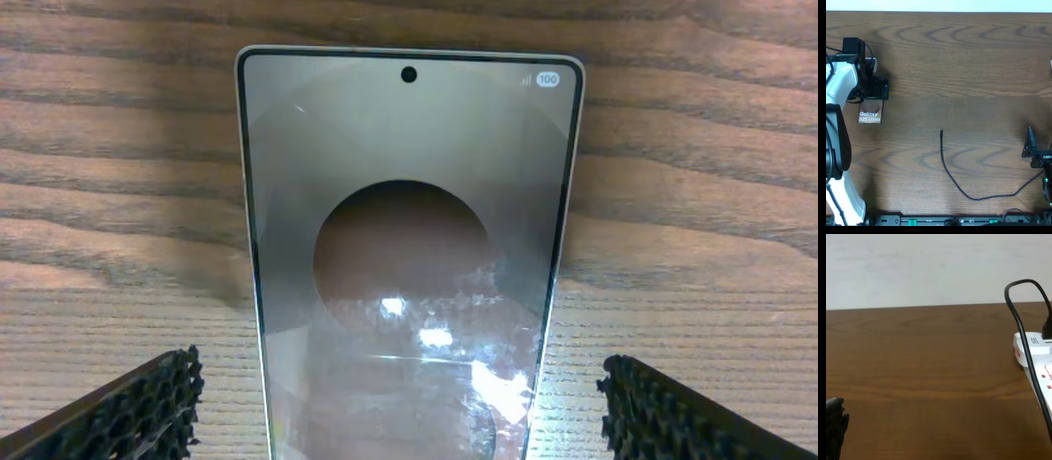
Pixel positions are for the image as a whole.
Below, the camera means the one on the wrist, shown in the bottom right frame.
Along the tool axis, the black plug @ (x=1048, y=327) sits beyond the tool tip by 0.235 m.
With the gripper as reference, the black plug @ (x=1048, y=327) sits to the right.
